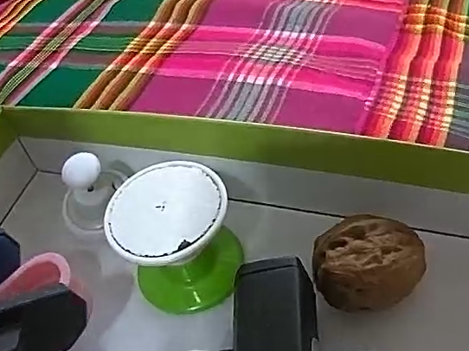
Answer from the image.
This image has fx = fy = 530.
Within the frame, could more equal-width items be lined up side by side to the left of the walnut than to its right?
yes
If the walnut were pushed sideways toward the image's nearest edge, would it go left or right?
right
